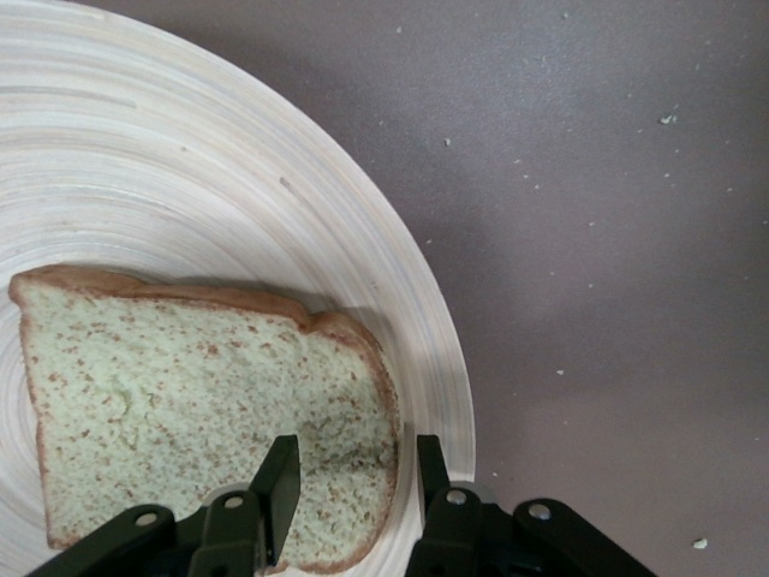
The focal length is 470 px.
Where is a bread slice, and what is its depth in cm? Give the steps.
Position in the image: (166, 387)
Endpoints: (32, 403), (398, 439)
Span in pixels = sqrt((398 - 32)**2 + (439 - 403)**2) = 368 px
Real span ~ 13.9 cm
Distance = focal length * real span / span in pixels = 470 * 13.9 / 368 = 17.8 cm
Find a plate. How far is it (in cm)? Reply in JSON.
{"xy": [153, 161], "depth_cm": 15.7}
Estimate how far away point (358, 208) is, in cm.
15.0
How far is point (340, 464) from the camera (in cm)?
16.6
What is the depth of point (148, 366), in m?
0.17
